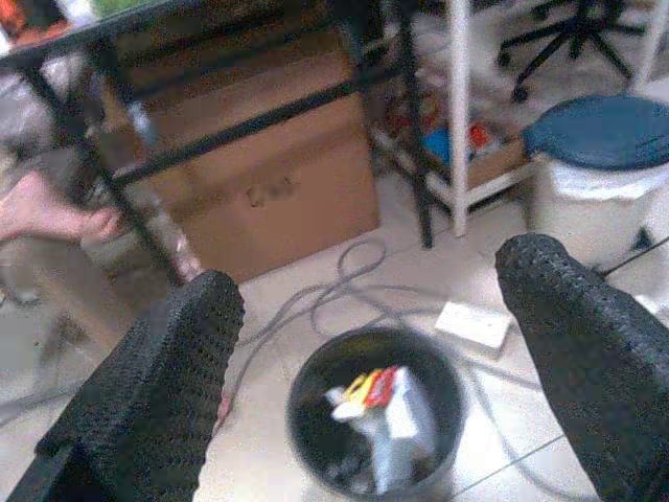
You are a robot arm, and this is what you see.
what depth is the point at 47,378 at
1.015 meters.
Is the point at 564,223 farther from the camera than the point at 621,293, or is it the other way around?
The point at 564,223.
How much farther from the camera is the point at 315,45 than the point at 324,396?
0.160 meters.
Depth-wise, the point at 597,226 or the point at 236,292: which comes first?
The point at 236,292.
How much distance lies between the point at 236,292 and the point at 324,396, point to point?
0.595 meters.
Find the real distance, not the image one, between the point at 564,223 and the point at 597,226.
0.056 meters.
